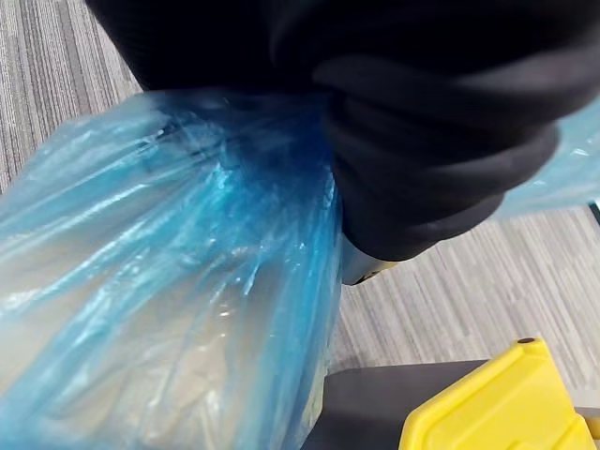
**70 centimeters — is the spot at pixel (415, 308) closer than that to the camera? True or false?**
false

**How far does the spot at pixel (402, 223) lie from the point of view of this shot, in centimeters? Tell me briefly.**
About 7.3 centimeters.

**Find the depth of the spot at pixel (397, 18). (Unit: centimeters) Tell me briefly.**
That's 4.4 centimeters.

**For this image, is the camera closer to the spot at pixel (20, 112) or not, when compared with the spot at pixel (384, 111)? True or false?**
false

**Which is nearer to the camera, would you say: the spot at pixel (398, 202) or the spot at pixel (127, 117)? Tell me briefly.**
The spot at pixel (398, 202) is closer to the camera.

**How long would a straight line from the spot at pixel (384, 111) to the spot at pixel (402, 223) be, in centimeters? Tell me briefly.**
About 2.9 centimeters apart.

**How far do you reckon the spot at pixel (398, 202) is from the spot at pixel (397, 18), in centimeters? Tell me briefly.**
It's about 3.6 centimeters.

